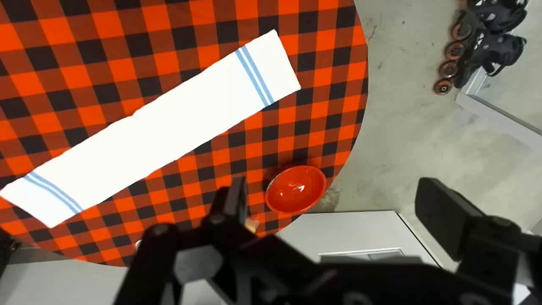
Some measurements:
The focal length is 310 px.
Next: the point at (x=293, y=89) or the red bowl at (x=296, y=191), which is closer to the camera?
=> The point at (x=293, y=89).
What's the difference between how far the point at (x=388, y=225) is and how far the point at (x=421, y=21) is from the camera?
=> 0.56 metres.
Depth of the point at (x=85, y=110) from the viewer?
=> 0.60 metres.
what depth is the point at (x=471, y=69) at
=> 1.69 metres.
